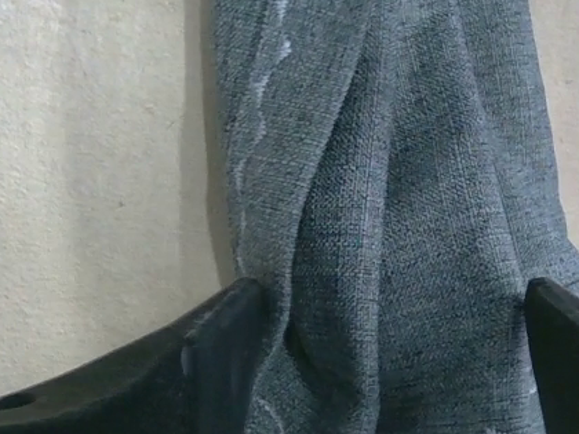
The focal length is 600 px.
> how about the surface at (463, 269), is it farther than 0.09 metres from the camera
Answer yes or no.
yes
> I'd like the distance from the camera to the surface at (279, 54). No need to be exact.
~0.15 metres
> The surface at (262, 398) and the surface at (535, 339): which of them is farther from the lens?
the surface at (262, 398)
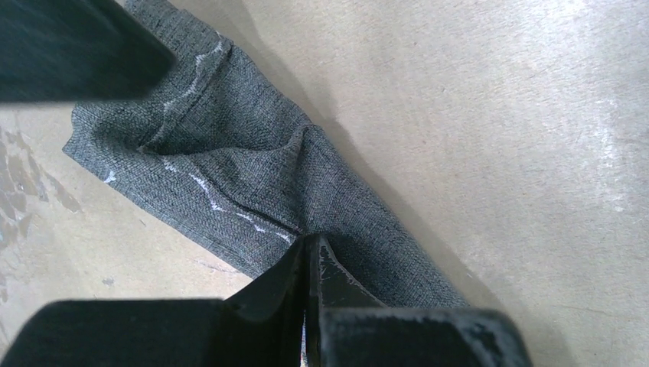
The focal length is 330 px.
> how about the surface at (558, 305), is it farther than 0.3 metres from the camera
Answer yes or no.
no
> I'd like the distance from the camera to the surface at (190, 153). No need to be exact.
~0.14 metres
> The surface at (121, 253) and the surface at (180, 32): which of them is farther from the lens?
the surface at (121, 253)
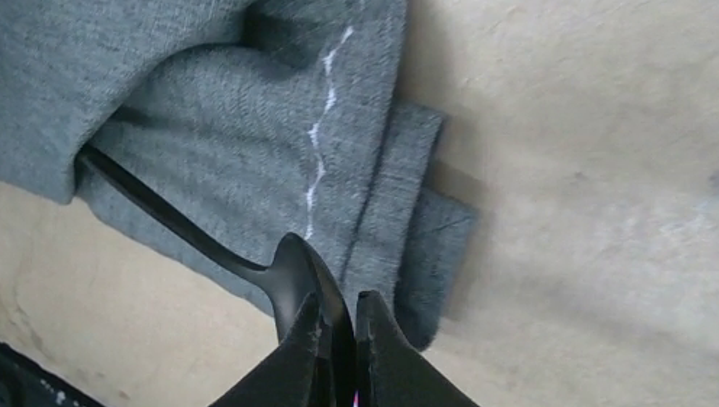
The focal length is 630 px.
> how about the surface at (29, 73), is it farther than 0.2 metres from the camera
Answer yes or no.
yes
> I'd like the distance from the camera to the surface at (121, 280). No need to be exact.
~0.32 metres
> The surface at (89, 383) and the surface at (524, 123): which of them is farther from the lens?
the surface at (89, 383)
